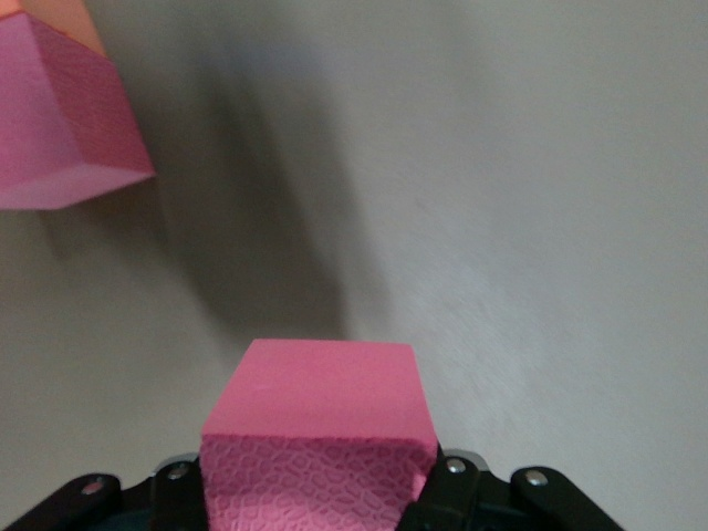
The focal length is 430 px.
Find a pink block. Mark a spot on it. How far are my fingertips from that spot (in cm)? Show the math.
Where the fingertips would meet: at (328, 423), depth ~ 16.4 cm
Pink block: at (321, 441), depth ~ 10.6 cm
Forward = object depth - fingertip depth = 10.6 - 16.4 = -5.8 cm
Right of the fingertips ~ 0.2 cm
Down from the fingertips ~ -1.6 cm
Distance = sqrt(forward**2 + right**2 + down**2) = sqrt((-5.8)**2 + 0.2**2 + (-1.6)**2) = 6.0 cm
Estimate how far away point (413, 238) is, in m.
0.232
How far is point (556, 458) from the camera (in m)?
0.252
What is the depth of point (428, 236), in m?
0.232
